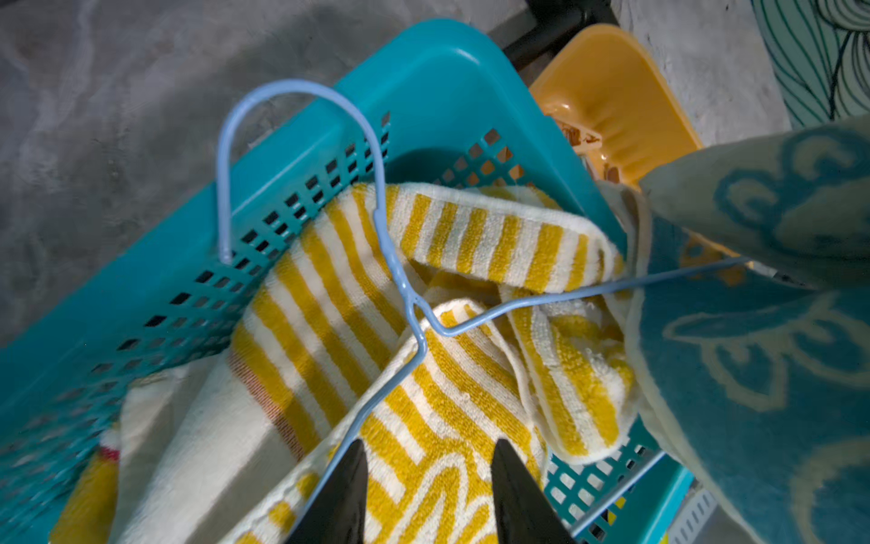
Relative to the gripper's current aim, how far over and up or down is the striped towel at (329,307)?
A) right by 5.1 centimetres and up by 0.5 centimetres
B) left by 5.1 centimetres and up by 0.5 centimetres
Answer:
B) left by 5.1 centimetres and up by 0.5 centimetres
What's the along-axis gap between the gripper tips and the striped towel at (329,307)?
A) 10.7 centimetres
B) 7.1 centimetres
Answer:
B) 7.1 centimetres
